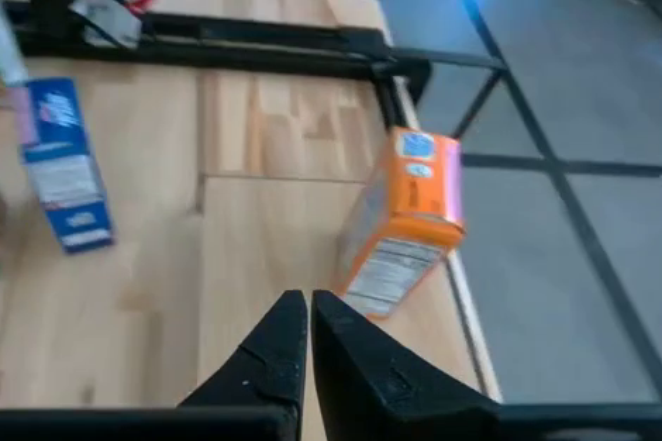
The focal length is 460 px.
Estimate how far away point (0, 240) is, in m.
0.373
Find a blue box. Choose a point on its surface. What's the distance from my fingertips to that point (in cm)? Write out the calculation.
Where the fingertips would meet: pixel (320, 315), depth: about 10.9 cm
Blue box: pixel (61, 166), depth: about 29.6 cm
Forward = object depth - fingertip depth = 29.6 - 10.9 = 18.7 cm
Right of the fingertips: about -14.9 cm
Down from the fingertips: about -6.4 cm
Distance = sqrt(forward^2 + right^2 + down^2) = sqrt(18.7^2 + (-14.9)^2 + (-6.4)^2) = 24.8 cm
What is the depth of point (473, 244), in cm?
144.4
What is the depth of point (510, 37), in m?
2.140
